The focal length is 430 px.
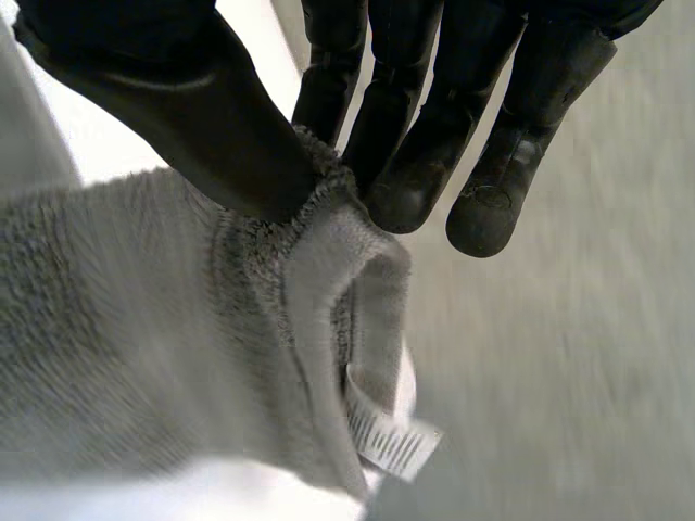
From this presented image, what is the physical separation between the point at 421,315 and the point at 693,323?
12.71 inches

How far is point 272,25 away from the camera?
595mm

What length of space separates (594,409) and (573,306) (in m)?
0.144

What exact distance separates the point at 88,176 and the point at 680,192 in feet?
1.894

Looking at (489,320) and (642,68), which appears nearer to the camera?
(642,68)

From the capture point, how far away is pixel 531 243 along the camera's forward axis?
54.8 centimetres

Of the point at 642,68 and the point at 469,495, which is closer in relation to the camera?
the point at 642,68

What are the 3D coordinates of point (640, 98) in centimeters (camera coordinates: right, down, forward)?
(33.0, -17.7, 47.1)

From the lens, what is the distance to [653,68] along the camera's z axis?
46.1cm

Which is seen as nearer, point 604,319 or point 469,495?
point 604,319

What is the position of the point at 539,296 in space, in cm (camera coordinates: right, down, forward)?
(25.6, 5.2, 55.7)

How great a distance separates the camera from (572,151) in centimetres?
50.8

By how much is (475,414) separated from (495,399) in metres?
0.039

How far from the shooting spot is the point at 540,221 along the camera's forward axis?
0.538 metres

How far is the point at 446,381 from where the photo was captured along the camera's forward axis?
63.0 centimetres

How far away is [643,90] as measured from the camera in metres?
0.468

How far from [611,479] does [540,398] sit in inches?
5.50

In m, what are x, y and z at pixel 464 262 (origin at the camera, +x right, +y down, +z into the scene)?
(0.164, 0.007, 0.585)

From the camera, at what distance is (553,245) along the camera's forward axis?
53.8 centimetres

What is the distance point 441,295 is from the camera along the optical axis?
0.607 metres

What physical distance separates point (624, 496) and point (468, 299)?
33.5cm
